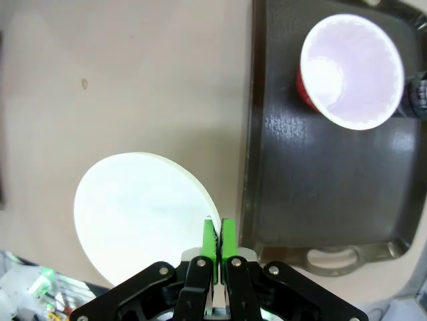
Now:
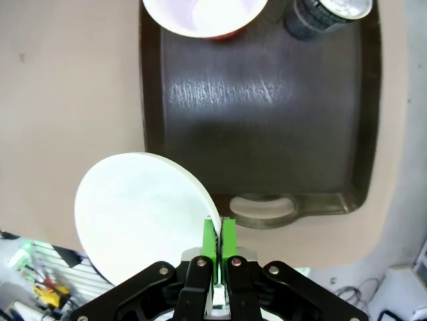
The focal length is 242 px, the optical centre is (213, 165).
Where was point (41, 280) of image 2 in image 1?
[61, 309]
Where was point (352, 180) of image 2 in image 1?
[401, 231]
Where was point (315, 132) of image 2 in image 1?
[381, 192]
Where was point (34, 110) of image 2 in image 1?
[97, 146]
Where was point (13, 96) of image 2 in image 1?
[68, 126]
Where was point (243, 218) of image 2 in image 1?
[317, 268]
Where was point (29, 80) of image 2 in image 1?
[93, 112]
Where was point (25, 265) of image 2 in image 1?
[45, 293]
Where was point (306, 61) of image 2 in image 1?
[382, 132]
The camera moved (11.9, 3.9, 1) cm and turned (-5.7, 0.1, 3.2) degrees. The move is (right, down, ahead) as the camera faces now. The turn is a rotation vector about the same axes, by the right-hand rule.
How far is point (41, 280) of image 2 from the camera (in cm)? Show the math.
Same point in image 1: (61, 309)
Lens distortion: too large to triangulate
Depth ≈ 60.2 cm
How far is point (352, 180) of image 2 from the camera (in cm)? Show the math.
Same point in image 1: (401, 231)
Lens distortion: too large to triangulate
Depth ≈ 30.5 cm
